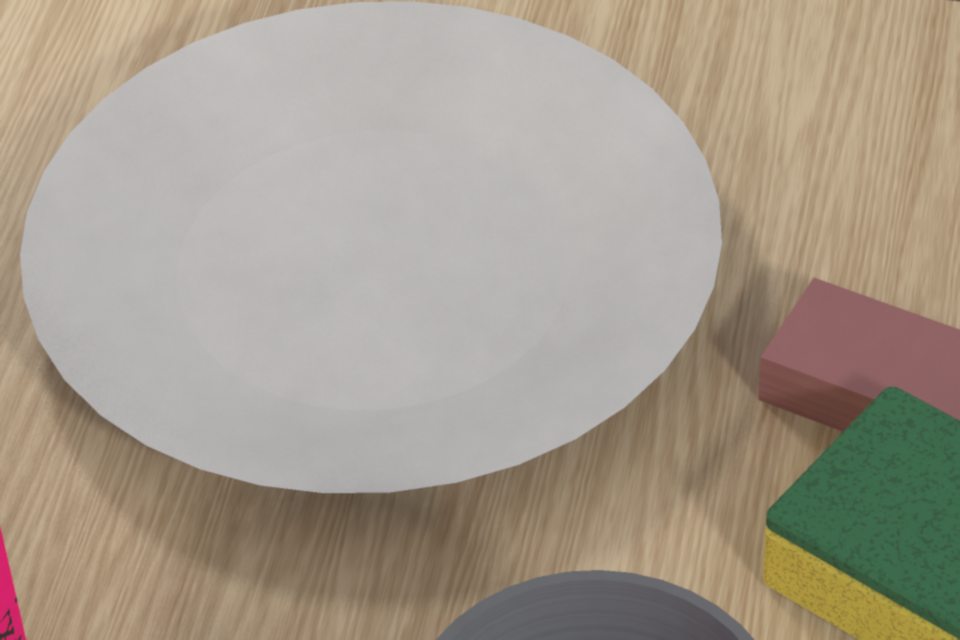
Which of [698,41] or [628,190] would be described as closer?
[628,190]

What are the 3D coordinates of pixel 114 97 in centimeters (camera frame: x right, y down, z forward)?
(-11.3, -6.9, 92.7)

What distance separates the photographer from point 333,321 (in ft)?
2.880

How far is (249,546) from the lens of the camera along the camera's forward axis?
82.5 centimetres

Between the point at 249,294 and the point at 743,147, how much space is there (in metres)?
0.163

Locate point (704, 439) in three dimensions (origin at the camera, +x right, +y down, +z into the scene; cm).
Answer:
(6.3, 3.4, 84.7)

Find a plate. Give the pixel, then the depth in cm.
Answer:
(371, 247), 89.9 cm

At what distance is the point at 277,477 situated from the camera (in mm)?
817

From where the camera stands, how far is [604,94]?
925 millimetres

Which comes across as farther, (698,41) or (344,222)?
(698,41)

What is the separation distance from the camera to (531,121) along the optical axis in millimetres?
927

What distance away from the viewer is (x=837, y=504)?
78.9 cm

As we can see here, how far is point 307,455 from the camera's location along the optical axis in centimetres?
82.8

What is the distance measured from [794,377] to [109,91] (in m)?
0.253

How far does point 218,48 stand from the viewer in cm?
94.3

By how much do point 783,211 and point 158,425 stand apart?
20.6 centimetres

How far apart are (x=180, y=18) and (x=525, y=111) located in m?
0.128

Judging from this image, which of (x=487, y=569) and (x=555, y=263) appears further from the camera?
(x=555, y=263)
